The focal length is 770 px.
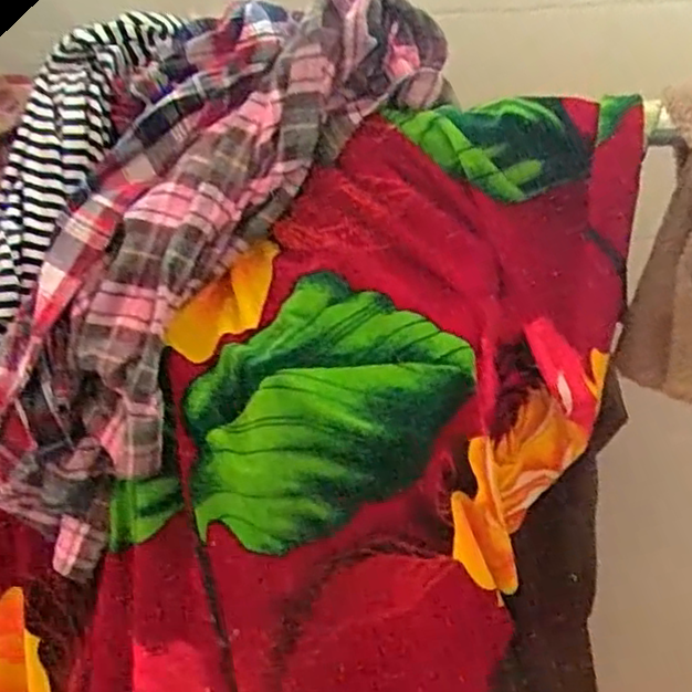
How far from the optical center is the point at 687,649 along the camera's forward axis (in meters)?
1.181

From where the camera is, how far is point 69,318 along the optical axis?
613mm

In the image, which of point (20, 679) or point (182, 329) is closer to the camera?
point (182, 329)

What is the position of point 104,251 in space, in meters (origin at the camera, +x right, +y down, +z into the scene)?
(-0.195, -0.076, 0.624)

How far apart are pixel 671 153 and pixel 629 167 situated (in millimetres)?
35

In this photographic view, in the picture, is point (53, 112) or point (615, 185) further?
point (53, 112)

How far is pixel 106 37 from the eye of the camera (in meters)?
0.760

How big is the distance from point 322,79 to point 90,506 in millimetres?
424

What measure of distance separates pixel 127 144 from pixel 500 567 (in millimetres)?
476

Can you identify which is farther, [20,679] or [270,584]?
[20,679]

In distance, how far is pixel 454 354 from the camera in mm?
592

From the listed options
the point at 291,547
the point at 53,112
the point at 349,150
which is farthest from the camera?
the point at 53,112

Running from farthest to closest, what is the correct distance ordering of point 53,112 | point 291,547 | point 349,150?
point 53,112
point 349,150
point 291,547

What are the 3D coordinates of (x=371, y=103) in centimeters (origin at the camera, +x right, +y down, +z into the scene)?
(2.2, -20.7, 65.6)

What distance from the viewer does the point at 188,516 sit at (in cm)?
62.7

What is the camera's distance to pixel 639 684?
3.951 feet

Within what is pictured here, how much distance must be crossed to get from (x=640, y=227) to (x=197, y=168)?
36.7cm

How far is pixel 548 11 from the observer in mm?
1101

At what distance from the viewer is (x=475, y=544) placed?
2.018ft

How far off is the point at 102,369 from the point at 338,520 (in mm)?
218

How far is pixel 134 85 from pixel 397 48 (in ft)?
0.807

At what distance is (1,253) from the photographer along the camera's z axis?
0.685 metres

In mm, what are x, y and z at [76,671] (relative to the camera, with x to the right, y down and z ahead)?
(-262, 316, 756)
